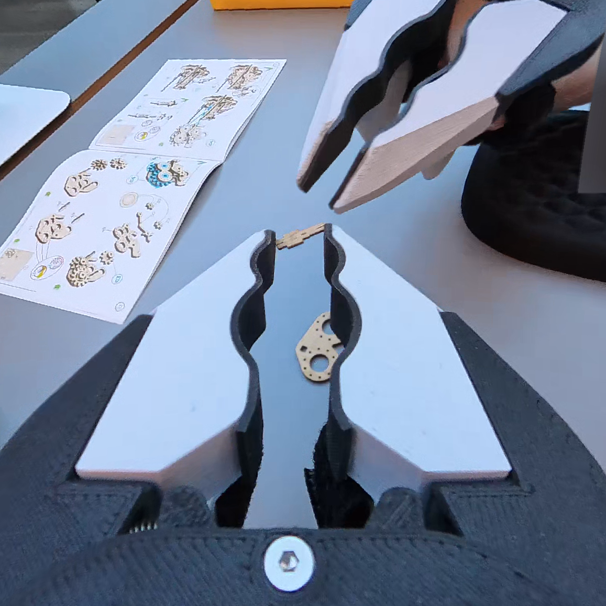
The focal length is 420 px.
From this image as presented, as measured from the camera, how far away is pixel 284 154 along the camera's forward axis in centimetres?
32.5

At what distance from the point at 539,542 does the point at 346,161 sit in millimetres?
285

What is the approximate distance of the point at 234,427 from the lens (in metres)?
0.072

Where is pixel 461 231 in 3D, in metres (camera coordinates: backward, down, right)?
(-0.257, -0.045, 0.098)

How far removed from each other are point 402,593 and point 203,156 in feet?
1.111

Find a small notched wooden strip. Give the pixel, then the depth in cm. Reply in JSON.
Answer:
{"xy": [300, 236], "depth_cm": 15.9}

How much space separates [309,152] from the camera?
0.153 m

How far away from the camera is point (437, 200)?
0.274 m

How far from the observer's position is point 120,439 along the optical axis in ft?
0.232

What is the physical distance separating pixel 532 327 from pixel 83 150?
38.1 centimetres

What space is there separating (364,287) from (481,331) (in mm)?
143

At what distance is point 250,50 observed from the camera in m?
0.426

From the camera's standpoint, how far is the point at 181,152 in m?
0.345

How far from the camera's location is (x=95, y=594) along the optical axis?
1.99 inches

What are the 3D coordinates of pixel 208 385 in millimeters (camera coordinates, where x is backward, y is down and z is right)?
(-80, 15, -18)
